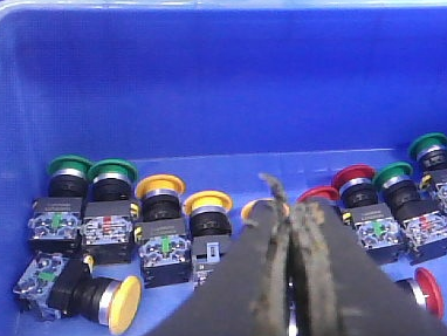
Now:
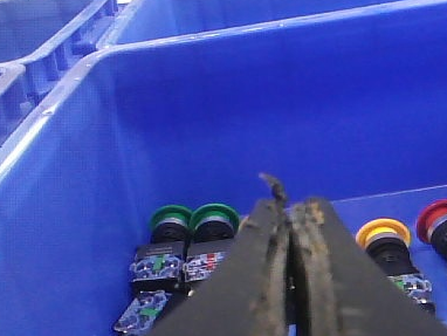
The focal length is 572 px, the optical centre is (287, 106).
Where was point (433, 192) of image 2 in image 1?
[316, 156]
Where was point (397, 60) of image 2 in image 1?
[306, 50]
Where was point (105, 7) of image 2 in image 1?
out of view
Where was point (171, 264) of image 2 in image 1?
[68, 222]
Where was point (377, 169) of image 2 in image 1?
[271, 134]
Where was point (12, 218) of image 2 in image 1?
out of view
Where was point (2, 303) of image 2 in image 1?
out of view
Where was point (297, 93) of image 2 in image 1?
[207, 67]
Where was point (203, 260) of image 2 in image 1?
[99, 223]
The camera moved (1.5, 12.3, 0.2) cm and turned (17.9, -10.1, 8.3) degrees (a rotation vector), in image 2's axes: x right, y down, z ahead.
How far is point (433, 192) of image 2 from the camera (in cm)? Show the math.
Same point in image 1: (316, 156)
Lens distortion: small
Without the rotation = (316, 156) rotated by (-17.9, 10.1, -8.3) degrees = (448, 338)
Shift in y = 338 - 192 = 146 px
Pixels from centre = 338 - 106 = 232 px
Depth = (focal length * move down - pixels from centre * move ahead) / shift = (572 * 12.3 - 232 * 0.2) / 146 = (7035.6 - 46.4) / 146 = 6989.2 / 146 = 47.9 cm
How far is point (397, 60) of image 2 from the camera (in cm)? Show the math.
Same point in image 1: (306, 50)
Lens distortion: small
Without the rotation = (306, 50) rotated by (-17.9, 10.1, -8.3) degrees = (415, 221)
Shift in y = 221 - 60 = 161 px
Pixels from centre = 221 - 106 = 115 px
Depth = (focal length * move down - pixels from centre * move ahead) / shift = (572 * 12.3 - 115 * 0.2) / 161 = (7035.6 - 23) / 161 = 7012.6 / 161 = 43.6 cm
